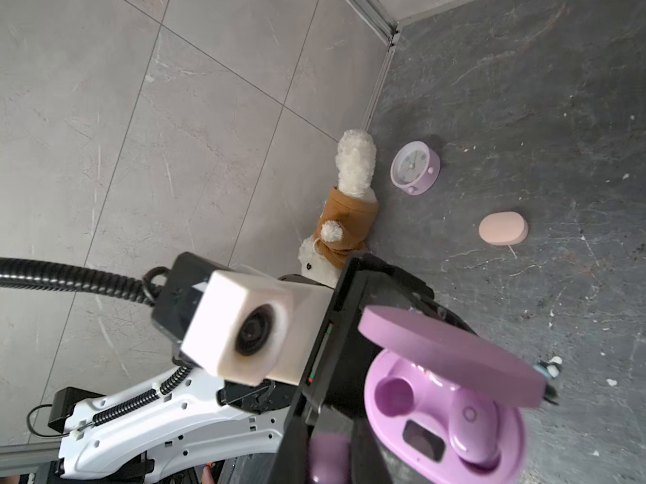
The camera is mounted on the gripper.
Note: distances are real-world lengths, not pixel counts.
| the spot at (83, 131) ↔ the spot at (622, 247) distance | 76.0 centimetres. |
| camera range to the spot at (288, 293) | 12.5 centimetres. |
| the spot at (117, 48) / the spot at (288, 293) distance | 60.4 centimetres. |
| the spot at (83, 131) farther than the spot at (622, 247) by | 17.3 centimetres. |
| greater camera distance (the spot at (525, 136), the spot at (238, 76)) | The spot at (238, 76). |
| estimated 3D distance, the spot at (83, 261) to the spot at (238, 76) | 42.4 centimetres. |
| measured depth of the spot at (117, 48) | 53.7 centimetres. |
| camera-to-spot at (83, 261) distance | 57.1 centimetres. |
